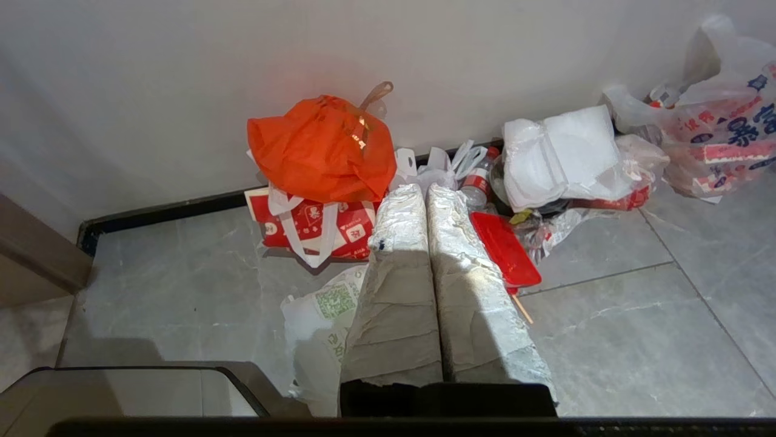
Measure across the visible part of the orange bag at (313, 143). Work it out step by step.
Real span ≈ 23.3 cm
Edge pixels: (250, 146), (391, 141)
Span in pixels = sqrt((391 - 250)^2 + (146 - 141)^2) = 141 px
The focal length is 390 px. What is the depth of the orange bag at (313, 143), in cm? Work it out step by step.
Distance from the camera = focal length * real span / span in pixels = 390 * 23.3 / 141 = 64.4 cm
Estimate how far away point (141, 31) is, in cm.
57.2
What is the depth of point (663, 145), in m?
0.864
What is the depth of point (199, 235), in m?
0.876
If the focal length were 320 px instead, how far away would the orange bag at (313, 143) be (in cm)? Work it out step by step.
Distance from the camera = focal length * real span / span in pixels = 320 * 23.3 / 141 = 52.9 cm
